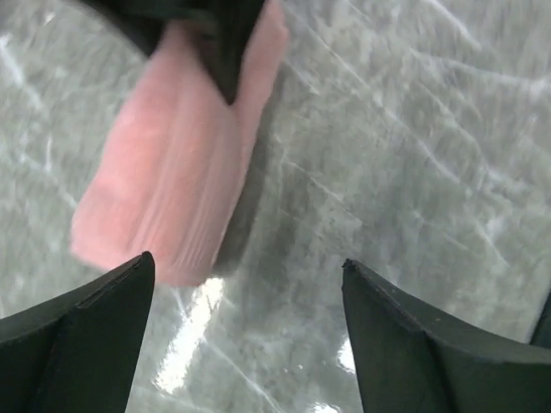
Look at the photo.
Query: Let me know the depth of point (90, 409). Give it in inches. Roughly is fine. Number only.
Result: 4
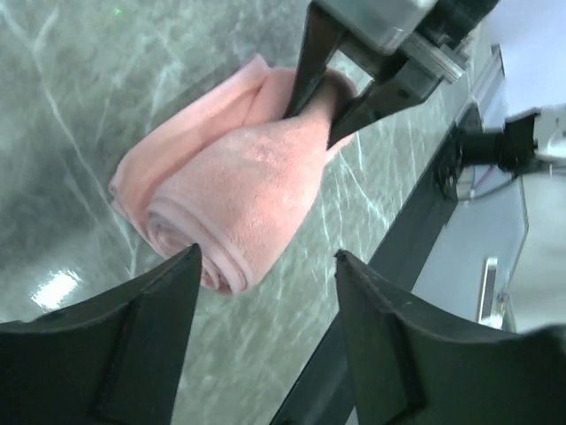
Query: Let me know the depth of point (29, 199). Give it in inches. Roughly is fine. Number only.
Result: 8
